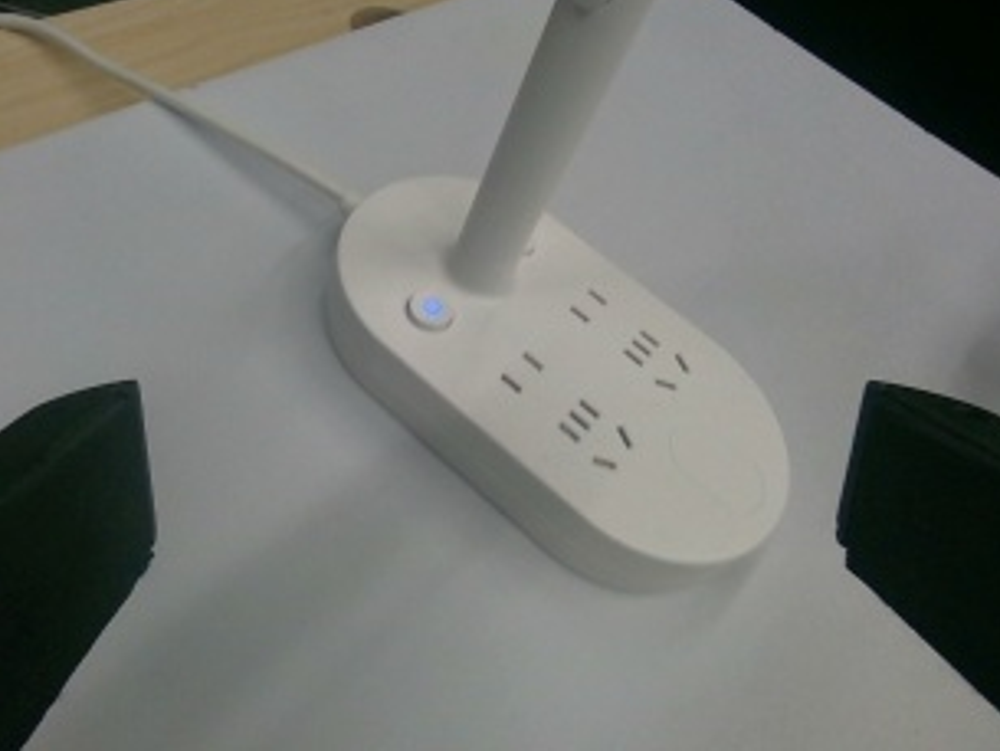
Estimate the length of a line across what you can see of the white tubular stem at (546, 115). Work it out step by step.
Real size ≈ 2.1 cm
Opposite edges: (515, 100), (582, 134)
Size in pixels = √((582 − 515)² + (134 − 100)²) = 75 px
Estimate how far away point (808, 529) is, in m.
0.265
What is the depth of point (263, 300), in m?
0.263
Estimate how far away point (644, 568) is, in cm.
21.5
